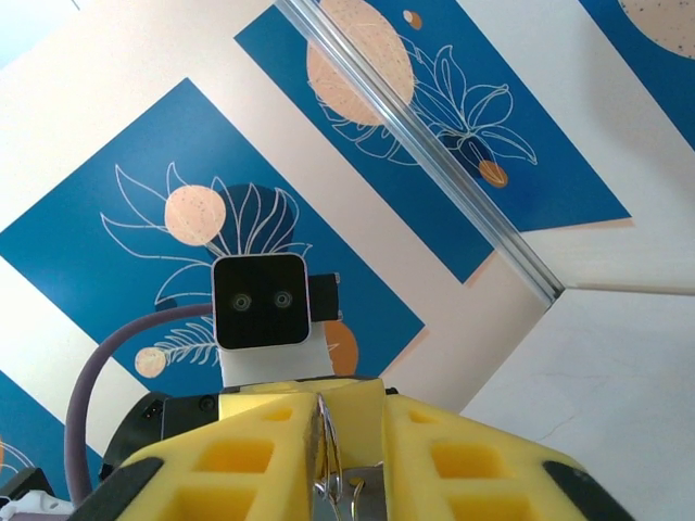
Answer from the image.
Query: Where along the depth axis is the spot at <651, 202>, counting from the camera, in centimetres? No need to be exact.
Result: Its depth is about 53 cm.
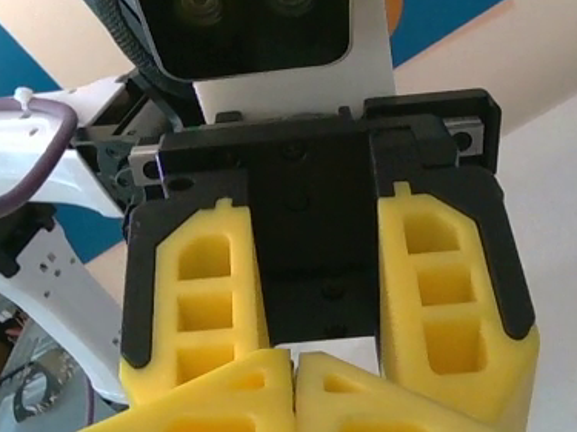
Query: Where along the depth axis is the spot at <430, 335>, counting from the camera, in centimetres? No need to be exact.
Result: Its depth is about 11 cm.
